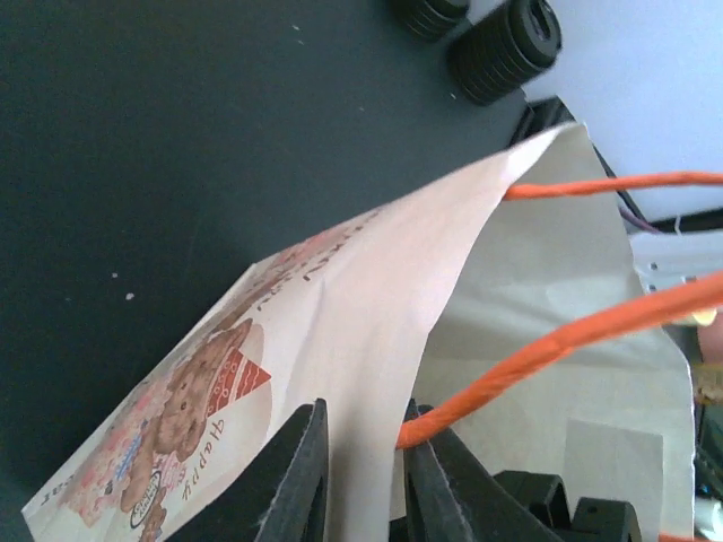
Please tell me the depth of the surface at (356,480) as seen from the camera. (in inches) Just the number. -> 3.4
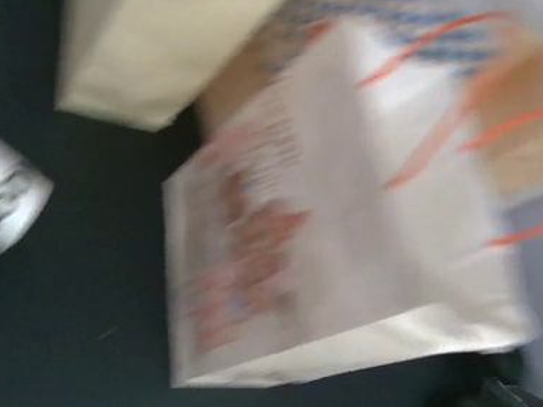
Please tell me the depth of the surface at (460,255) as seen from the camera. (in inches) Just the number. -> 14.6
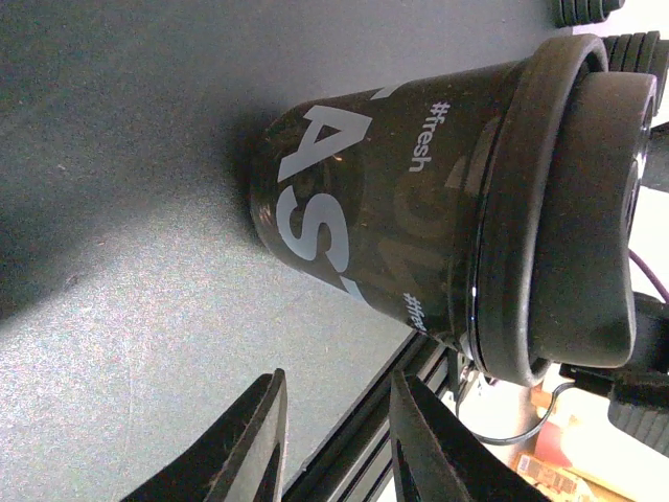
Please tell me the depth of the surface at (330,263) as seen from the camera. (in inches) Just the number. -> 4.7
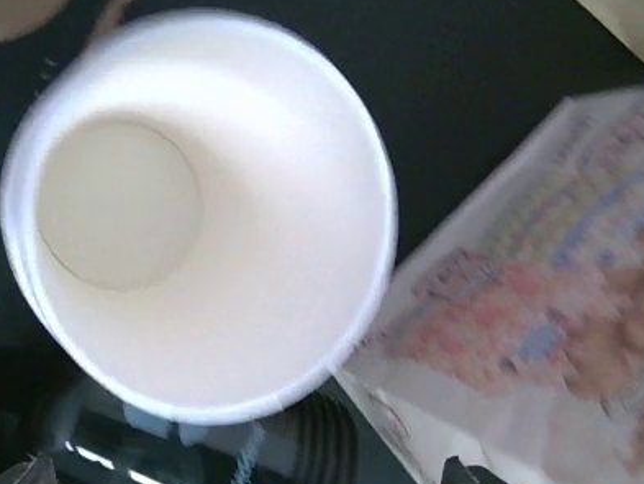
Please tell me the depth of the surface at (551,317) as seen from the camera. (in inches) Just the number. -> 10.2
